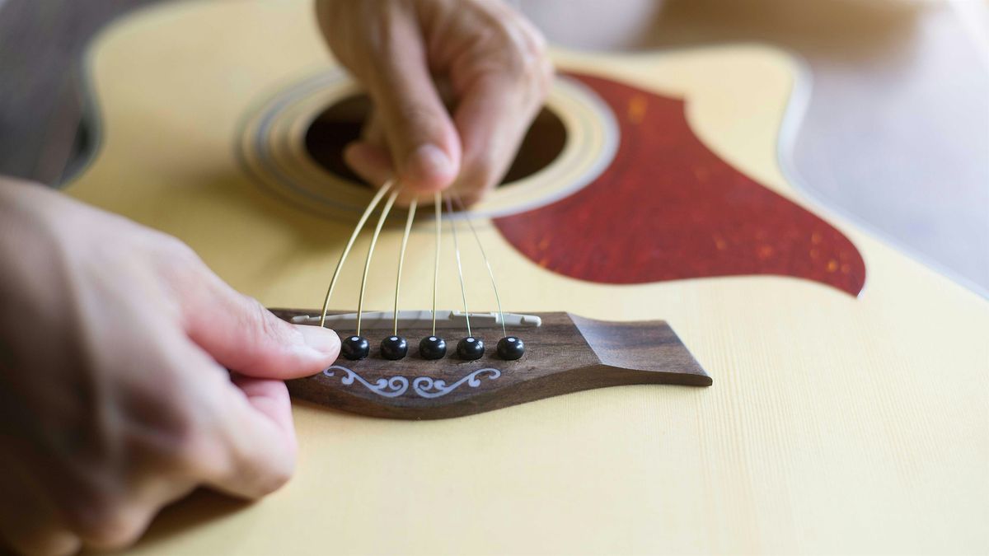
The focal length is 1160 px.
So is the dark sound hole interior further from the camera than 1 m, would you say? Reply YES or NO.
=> NO
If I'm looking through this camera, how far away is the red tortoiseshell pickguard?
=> 0.377 m
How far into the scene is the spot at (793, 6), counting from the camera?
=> 0.524 m
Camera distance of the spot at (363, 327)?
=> 0.318 m
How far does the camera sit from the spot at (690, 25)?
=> 0.512 m
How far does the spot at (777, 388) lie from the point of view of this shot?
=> 0.309 m
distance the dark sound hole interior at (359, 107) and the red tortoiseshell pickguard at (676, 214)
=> 0.152 m
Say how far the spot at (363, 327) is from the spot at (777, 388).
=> 0.113 m
